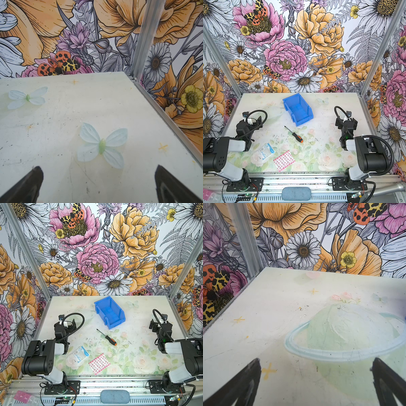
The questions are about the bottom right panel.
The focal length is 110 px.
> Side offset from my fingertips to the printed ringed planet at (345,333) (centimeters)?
That's 5.9 cm to the right.
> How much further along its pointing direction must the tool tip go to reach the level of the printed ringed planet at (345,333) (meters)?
0.125 m ahead.
